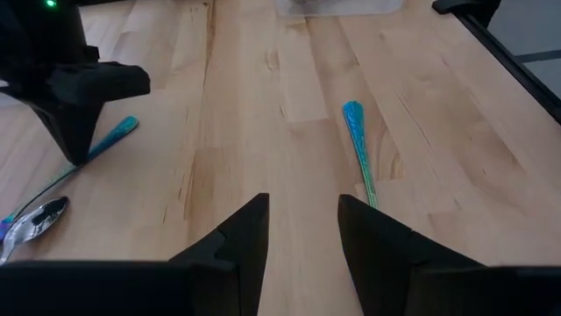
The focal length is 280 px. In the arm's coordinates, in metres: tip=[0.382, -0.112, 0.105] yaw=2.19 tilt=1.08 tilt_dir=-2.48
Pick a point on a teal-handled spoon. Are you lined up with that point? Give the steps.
Teal-handled spoon: pixel (353, 111)
Where the gripper would land, going straight down: (310, 295)
Error right in the image ≈ 0.054 m
Error up in the image ≈ 0.168 m
Image right, in the arm's axes = (cos(yaw), sin(yaw)) = (cos(2.19), sin(2.19)) = (-0.580, 0.814)
Image up, in the arm's axes = (-sin(yaw), cos(yaw)) = (-0.814, -0.580)
Move = error right × image right + error up × image up = 0.054 × (-0.580, 0.814) + 0.168 × (-0.814, -0.580) = (-0.168, -0.053) m
New position = tip + move = (0.382, -0.112) + (-0.168, -0.053) = (0.214, -0.165) m
Distance to move = √((-0.168)² + (-0.053)²) = 0.176 m
Lined up (within 0.02 m)? 0.176 ≥ 0.02, so no
